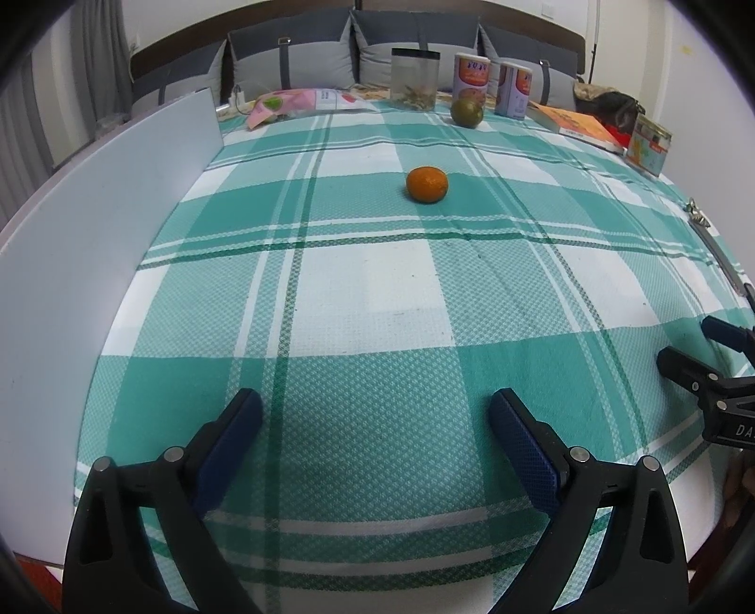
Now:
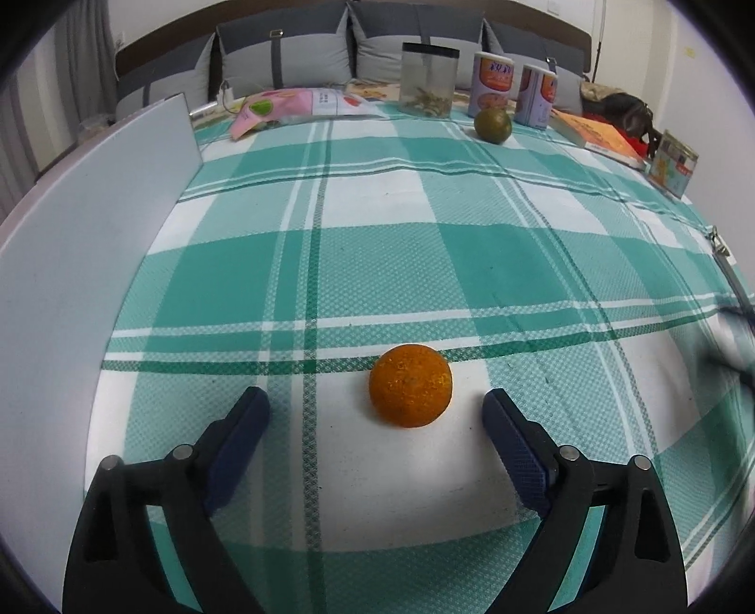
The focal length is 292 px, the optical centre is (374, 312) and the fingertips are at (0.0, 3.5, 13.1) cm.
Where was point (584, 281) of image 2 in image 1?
[525, 208]
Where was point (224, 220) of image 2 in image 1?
[242, 178]
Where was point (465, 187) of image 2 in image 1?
[432, 153]
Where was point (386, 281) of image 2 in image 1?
[360, 202]
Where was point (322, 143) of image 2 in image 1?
[323, 129]
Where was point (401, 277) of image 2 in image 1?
[371, 199]
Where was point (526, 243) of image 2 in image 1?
[474, 184]
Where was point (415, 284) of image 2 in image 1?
[381, 202]
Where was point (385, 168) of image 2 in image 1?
[370, 143]
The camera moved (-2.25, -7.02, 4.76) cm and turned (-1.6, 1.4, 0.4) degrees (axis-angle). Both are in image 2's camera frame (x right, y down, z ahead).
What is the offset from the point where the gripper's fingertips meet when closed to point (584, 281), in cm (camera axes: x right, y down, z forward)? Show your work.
In image 1: (525, 208)
Lens distortion: too large to triangulate
Estimated depth ~ 15.6 cm
Right of the camera ~ 14.0 cm
Down from the camera ~ -2.1 cm
Offset = (right, down, depth) - fingertips = (14.0, -2.1, 15.6) - (0.0, 3.5, 13.1) = (14.0, -5.6, 2.5) cm
Is that point where the fingertips would close? no
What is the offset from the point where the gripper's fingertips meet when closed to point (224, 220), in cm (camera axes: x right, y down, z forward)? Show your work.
In image 1: (242, 178)
Lens distortion: too large to triangulate
Estimated depth ~ 19.2 cm
Right of the camera ~ -11.3 cm
Down from the camera ~ -6.9 cm
Offset = (right, down, depth) - fingertips = (-11.3, -6.9, 19.2) - (0.0, 3.5, 13.1) = (-11.3, -10.4, 6.1) cm
Is that point where the fingertips would close? no
